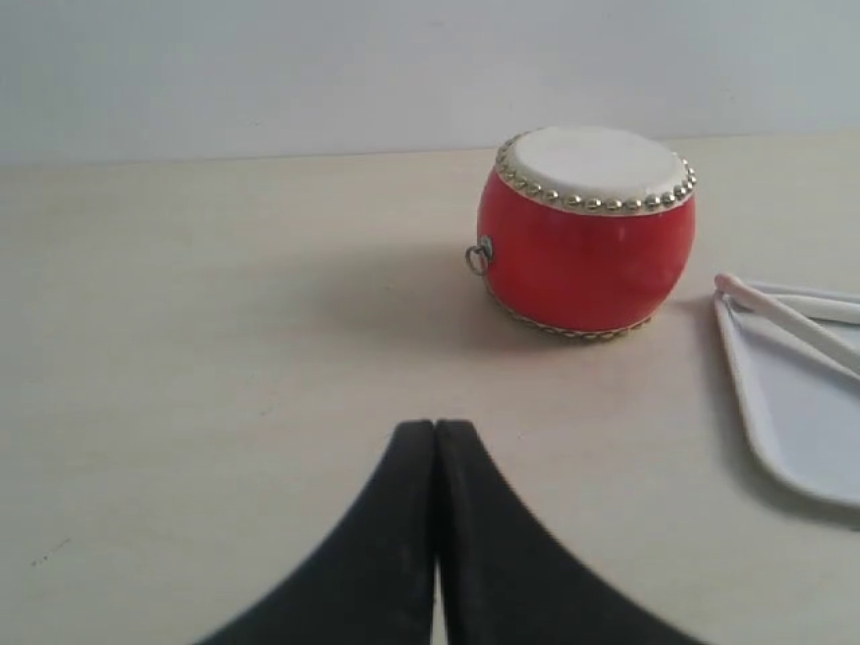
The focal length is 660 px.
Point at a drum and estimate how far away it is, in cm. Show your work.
Position in the image: (586, 211)
Edge pixels: (480, 203), (687, 257)
Size in the image = √((687 - 480)² + (257 - 203)²) = 214 px
Physical size ≈ 13.2 cm
Depth = focal length × physical size / size in the image = 660 × 13.2 / 214 = 40.7 cm
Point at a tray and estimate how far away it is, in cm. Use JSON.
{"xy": [798, 397], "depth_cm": 38.8}
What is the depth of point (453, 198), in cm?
59.2
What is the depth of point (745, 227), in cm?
55.8
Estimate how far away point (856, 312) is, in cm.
45.0
